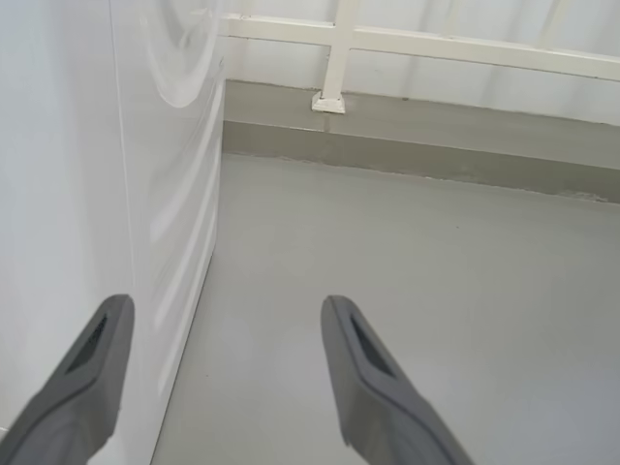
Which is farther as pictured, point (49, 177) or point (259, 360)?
point (259, 360)

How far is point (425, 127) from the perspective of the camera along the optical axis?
3.862ft

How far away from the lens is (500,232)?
99.4 centimetres

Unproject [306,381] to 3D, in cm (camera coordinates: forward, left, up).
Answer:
(60.9, 0.6, -19.1)

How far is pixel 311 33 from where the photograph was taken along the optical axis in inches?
43.51

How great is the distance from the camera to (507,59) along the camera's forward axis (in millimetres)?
1149

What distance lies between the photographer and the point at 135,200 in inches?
11.49

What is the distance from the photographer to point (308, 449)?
52.8 cm

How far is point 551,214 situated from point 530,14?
454mm

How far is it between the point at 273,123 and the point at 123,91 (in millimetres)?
852

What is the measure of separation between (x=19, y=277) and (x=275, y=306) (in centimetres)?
49.4

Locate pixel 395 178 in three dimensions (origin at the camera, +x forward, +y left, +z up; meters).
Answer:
(1.111, -0.178, 0.115)

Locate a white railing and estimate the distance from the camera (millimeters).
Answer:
(512, 52), 1144 millimeters

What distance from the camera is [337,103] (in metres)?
1.16

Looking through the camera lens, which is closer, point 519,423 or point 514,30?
point 519,423

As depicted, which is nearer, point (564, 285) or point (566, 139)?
point (564, 285)

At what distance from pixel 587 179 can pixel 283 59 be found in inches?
28.39

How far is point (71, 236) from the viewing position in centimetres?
22.4
